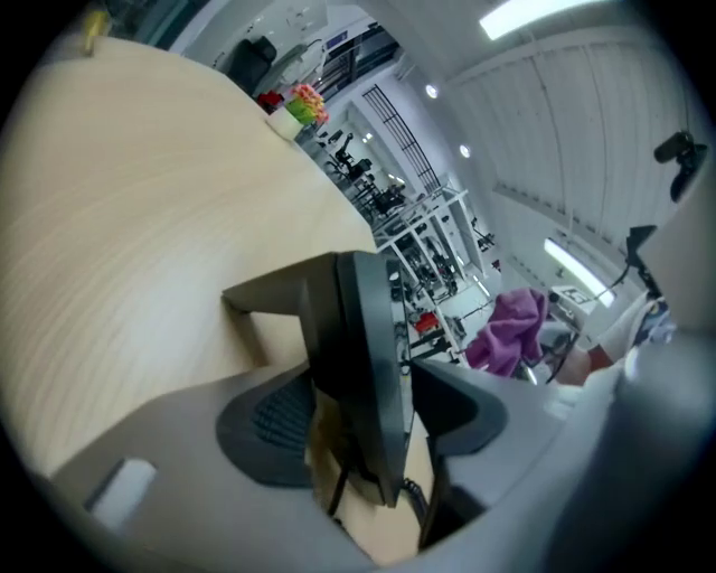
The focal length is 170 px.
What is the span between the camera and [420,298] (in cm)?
298.5

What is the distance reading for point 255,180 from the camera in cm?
20.0

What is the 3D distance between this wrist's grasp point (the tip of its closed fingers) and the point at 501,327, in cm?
15.8

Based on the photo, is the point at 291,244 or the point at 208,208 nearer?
the point at 208,208

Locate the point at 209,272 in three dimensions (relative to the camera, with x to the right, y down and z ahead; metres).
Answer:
(-0.107, -0.007, 0.096)

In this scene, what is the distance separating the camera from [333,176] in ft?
12.785

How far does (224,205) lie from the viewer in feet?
0.439

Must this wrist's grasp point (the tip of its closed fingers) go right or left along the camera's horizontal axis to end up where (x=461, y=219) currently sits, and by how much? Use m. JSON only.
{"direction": "right", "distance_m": 1.527}

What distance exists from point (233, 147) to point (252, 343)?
0.296m

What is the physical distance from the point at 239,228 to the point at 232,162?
12.9cm

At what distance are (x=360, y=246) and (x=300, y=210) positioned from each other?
219 millimetres

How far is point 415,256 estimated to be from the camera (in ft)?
8.782

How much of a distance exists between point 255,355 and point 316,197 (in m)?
0.379

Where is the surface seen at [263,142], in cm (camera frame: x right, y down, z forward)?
(-22.1, -31.9, 28.8)

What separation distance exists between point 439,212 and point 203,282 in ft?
8.978

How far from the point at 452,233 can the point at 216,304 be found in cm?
288.9

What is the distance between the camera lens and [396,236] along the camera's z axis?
2.258 meters

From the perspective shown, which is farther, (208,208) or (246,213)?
(246,213)

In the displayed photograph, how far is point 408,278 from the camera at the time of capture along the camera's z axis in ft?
9.279

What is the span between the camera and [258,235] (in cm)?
16.1

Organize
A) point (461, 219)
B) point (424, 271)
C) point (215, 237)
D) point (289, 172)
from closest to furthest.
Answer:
1. point (215, 237)
2. point (289, 172)
3. point (461, 219)
4. point (424, 271)

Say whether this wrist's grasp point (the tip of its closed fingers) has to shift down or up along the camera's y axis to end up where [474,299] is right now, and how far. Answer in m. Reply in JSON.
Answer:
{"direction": "down", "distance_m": 0.338}

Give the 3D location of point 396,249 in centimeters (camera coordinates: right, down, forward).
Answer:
(52.8, -48.3, 239.8)

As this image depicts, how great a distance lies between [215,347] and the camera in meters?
0.078

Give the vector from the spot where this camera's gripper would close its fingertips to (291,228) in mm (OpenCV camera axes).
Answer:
(-104, -128, 111)

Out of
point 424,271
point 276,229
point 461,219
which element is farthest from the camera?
point 424,271

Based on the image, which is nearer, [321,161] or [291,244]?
[291,244]
